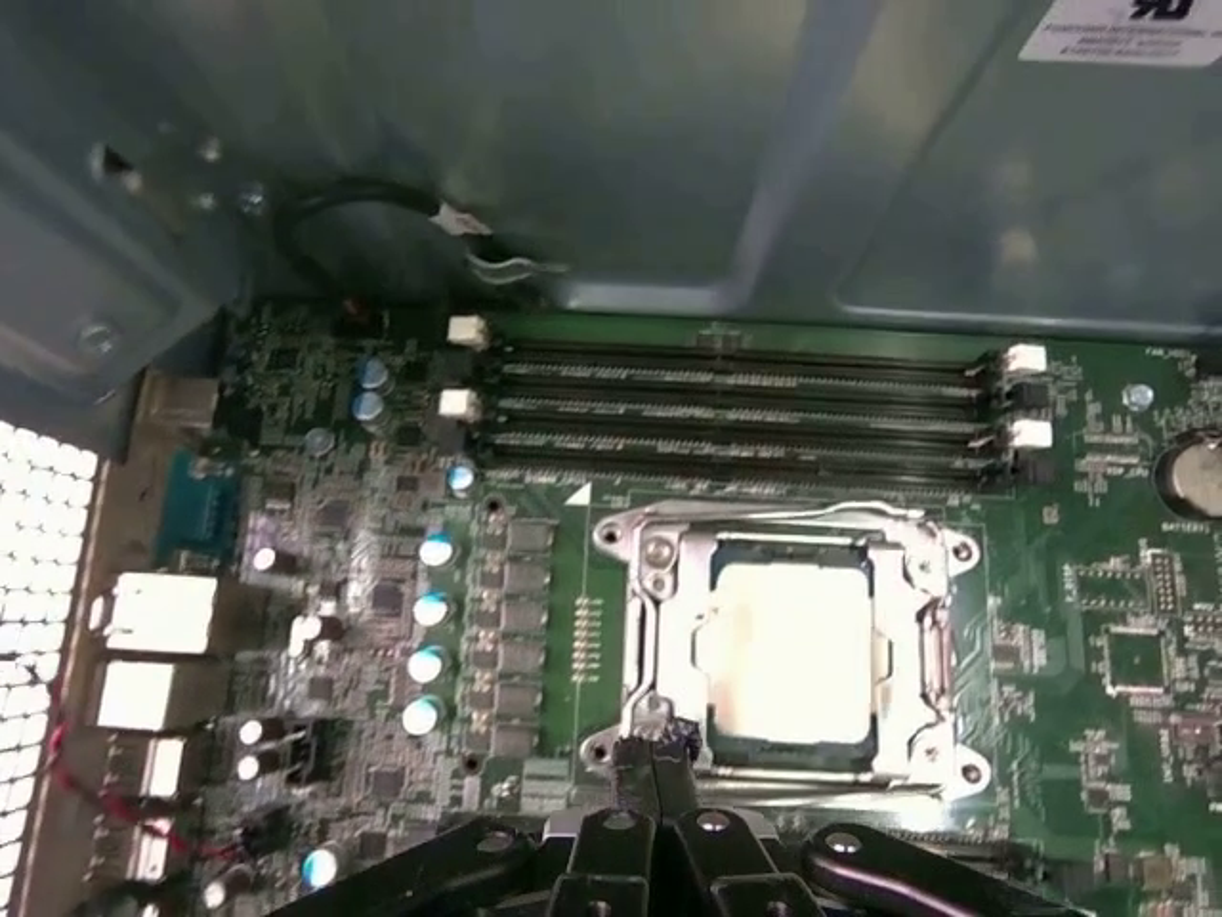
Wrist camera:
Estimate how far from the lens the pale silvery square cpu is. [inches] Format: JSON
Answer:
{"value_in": 7.5}
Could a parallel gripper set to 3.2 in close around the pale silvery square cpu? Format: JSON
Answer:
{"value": true}
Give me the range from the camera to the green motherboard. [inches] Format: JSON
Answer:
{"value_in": 7.9}
